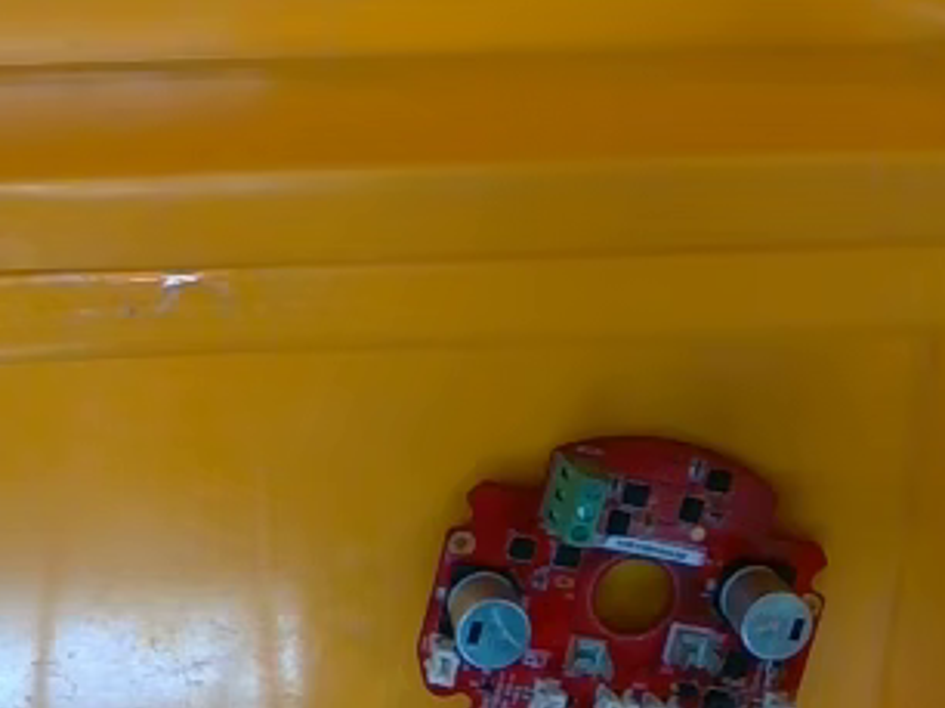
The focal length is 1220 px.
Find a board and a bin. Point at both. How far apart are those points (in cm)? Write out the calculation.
Board: at (622, 660), depth ≈ 27.8 cm
Bin: at (149, 610), depth ≈ 28.1 cm
Offset across the image ≈ 10.9 cm
Depth offset = 28.1 − 27.8 = 0.3 cm
Straight-line distance = √(offset across the image² + depth offset²) = √(10.9² + 0.3²) = 10.9 cm
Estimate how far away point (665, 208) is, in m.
0.187
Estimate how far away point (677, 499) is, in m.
0.273
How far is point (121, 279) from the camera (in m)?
0.187
